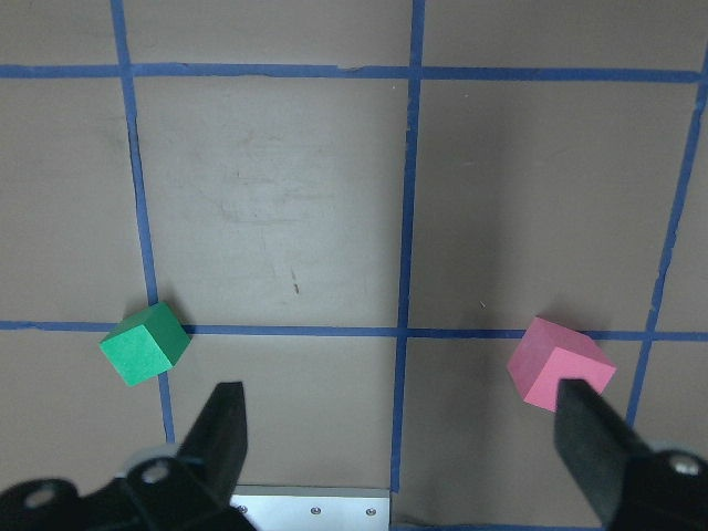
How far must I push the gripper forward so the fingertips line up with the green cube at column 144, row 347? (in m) ~0.273 metres
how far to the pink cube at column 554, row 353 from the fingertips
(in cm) ~32.3 centimetres
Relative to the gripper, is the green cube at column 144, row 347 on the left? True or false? true
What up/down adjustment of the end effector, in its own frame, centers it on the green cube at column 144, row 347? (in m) 0.093 metres down
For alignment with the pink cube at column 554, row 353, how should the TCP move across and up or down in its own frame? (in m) 0.146 metres right and 0.095 metres down
